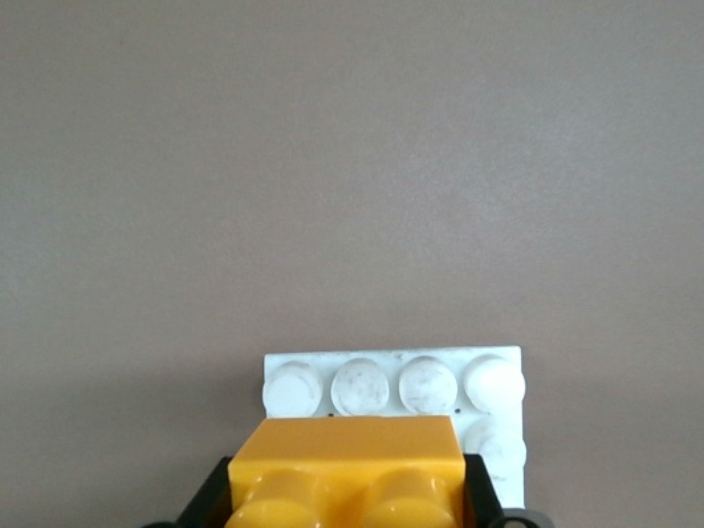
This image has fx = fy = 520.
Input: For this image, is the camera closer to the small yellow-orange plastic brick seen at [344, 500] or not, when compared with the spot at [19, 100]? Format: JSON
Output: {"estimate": true}
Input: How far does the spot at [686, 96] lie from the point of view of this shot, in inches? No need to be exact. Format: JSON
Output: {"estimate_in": 10}
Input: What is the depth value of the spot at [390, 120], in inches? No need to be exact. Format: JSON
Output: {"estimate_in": 10}
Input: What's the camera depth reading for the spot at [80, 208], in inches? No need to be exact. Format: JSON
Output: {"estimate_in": 11}
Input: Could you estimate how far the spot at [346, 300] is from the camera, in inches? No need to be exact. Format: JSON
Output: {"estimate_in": 10}
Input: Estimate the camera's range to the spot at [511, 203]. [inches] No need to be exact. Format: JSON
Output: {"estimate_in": 10}
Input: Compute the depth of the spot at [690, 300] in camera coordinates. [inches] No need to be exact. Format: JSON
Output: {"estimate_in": 10}
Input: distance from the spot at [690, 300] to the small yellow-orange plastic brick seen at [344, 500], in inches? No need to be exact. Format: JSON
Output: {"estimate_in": 9}
